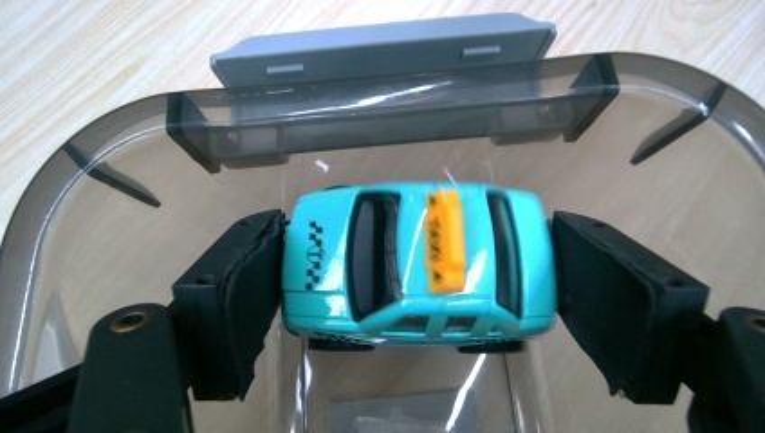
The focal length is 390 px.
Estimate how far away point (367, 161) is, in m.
0.22
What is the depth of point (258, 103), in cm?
9.0
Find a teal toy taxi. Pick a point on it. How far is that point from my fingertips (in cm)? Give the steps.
Where the fingertips would meet: pixel (415, 242), depth ≈ 11.4 cm
Teal toy taxi: pixel (417, 266), depth ≈ 8.1 cm
Forward = object depth − fingertip depth = 8.1 − 11.4 = -3.3 cm
Right of the fingertips ≈ -0.2 cm
Down from the fingertips ≈ 0.3 cm
Distance = √(forward² + right² + down²) = √((-3.3)² + (-0.2)² + 0.3²) = 3.3 cm
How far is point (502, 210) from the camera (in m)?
0.09
